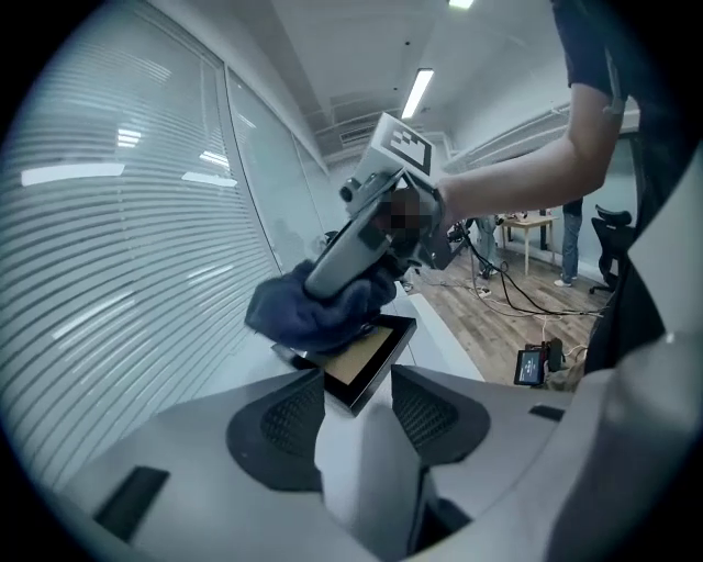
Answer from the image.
> Is pixel (256, 276) nearer to the camera than pixel (293, 379), or the other way round? Answer in a sentence.
Pixel (293, 379) is closer to the camera.
> How far into the scene is pixel (363, 181), counting from the camera in millimeters? Answer in a sentence.
I'd say 160 millimetres.
> Can you tell me which is farther away, pixel (458, 208) or pixel (307, 136)? Answer in a sentence.
Pixel (307, 136) is further.
